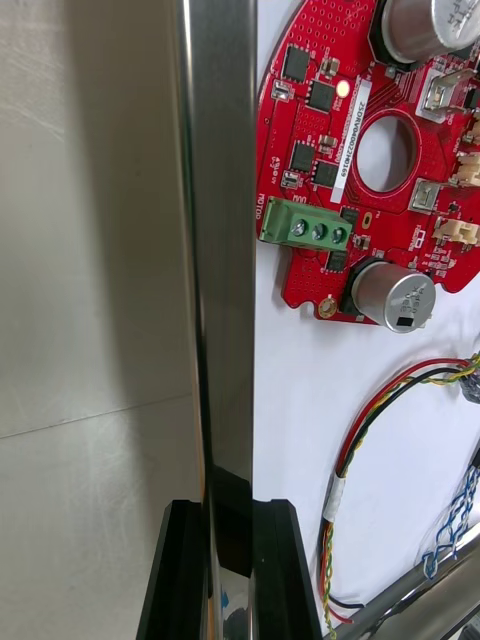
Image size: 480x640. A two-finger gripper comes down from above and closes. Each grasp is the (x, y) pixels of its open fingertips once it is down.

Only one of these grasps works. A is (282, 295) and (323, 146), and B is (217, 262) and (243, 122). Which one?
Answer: A

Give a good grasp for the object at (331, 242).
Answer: [[291, 284], [315, 154]]

